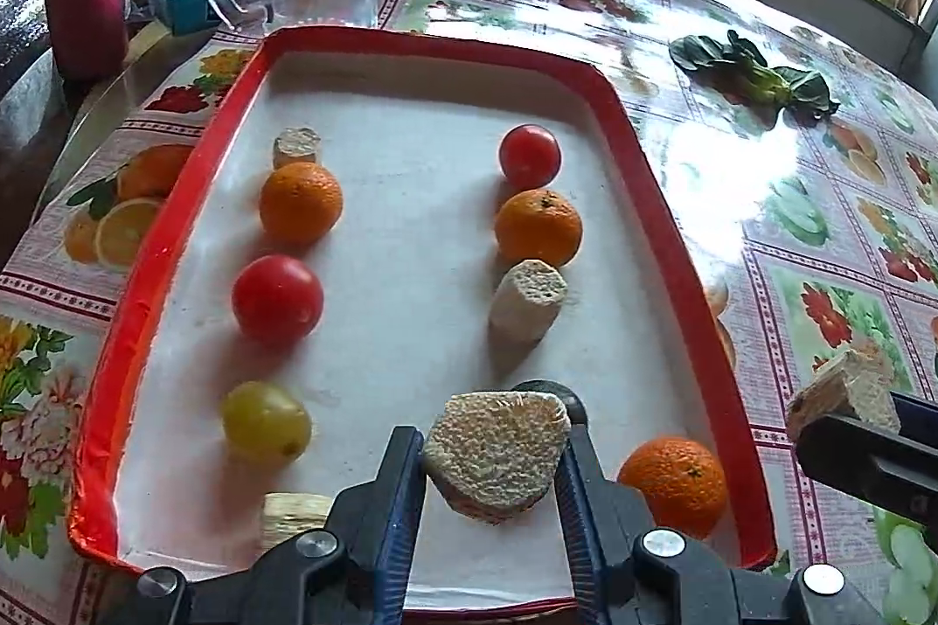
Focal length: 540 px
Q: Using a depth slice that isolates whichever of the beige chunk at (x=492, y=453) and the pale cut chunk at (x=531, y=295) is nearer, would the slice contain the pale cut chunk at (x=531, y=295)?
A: No.
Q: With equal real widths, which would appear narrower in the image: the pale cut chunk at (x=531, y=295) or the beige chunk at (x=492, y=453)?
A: The pale cut chunk.
